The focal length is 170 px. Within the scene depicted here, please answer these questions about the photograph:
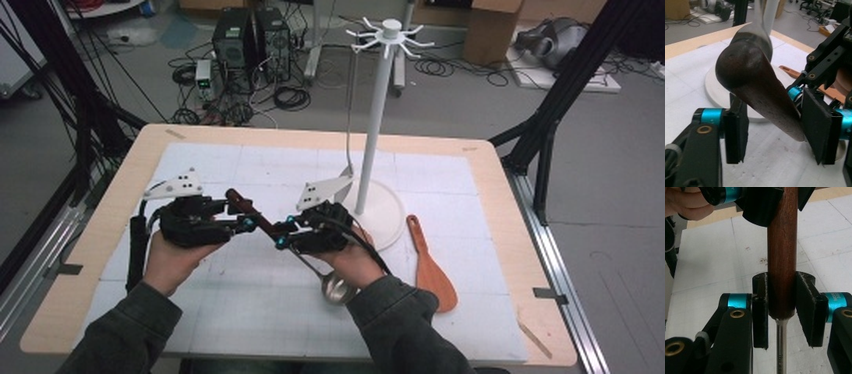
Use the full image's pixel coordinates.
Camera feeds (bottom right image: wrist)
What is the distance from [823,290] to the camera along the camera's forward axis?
258mm

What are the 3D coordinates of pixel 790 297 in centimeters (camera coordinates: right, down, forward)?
(1.7, 1.0, 9.2)

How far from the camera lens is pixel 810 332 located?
3.03 inches

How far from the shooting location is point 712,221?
43.9cm

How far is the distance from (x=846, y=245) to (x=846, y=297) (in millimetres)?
284

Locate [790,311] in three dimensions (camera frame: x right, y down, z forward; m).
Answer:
(0.018, 0.017, 0.094)

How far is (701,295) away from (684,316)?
1.57 inches

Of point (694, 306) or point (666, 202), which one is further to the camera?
point (694, 306)

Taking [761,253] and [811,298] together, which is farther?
[761,253]

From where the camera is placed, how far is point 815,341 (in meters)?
0.077

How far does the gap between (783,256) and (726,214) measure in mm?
420

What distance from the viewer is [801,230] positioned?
1.180 ft

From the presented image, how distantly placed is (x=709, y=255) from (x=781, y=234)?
286 mm

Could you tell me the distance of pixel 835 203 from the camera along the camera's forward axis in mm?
418

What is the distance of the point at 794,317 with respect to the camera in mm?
237

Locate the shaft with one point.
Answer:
(780, 347)

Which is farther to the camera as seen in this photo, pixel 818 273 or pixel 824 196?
pixel 824 196

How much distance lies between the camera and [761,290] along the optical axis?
0.079 metres
